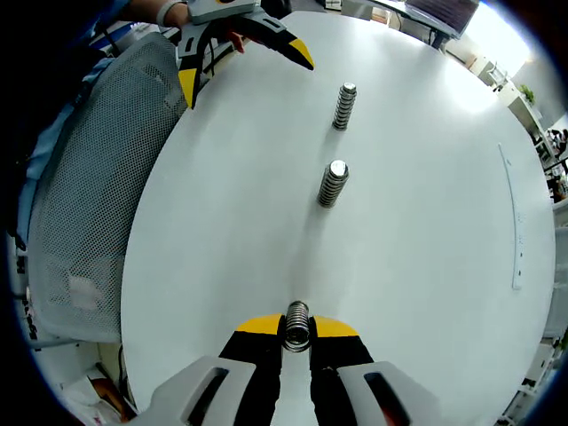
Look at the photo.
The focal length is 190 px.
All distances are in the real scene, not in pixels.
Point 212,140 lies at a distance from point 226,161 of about 38 mm.
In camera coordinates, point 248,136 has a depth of 183 mm.
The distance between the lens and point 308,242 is 159 mm.
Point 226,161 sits 178 mm from the camera.
